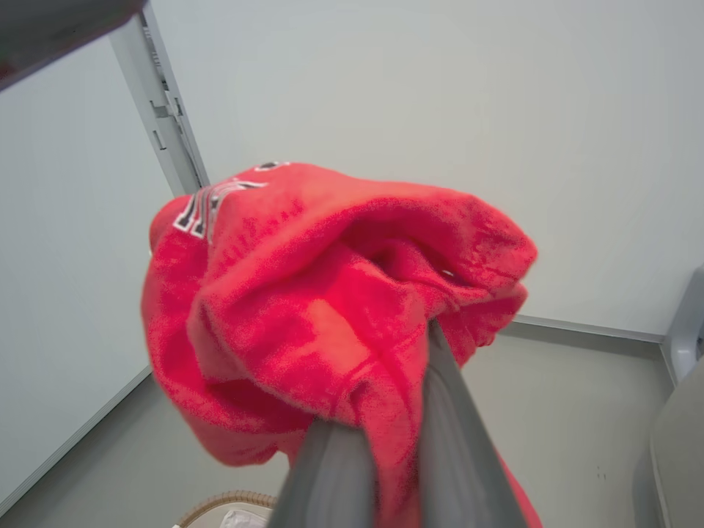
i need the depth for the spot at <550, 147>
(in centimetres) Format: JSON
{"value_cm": 51.6}
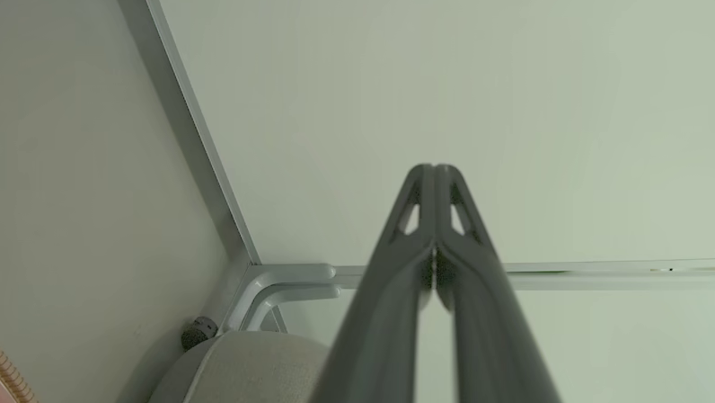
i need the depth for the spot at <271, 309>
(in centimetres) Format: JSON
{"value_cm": 107.8}
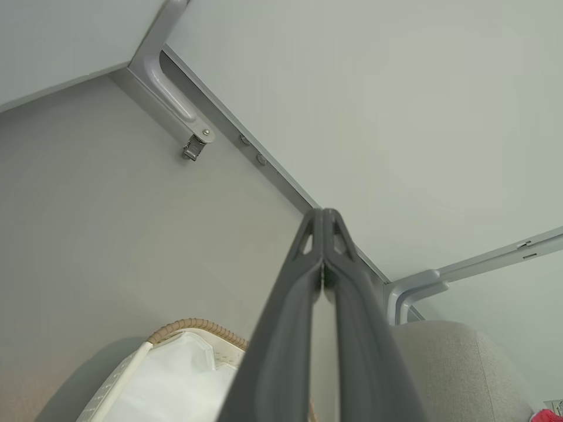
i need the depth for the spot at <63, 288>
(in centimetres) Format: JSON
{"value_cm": 42.8}
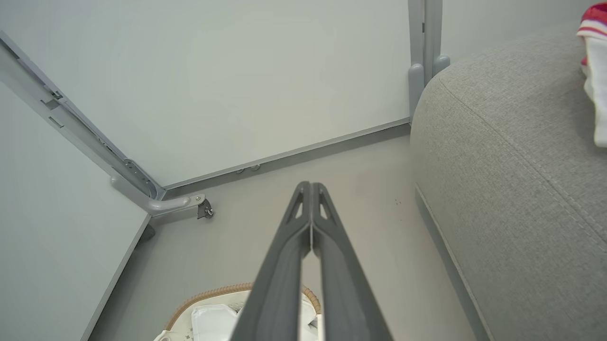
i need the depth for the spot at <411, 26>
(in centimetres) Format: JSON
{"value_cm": 55.3}
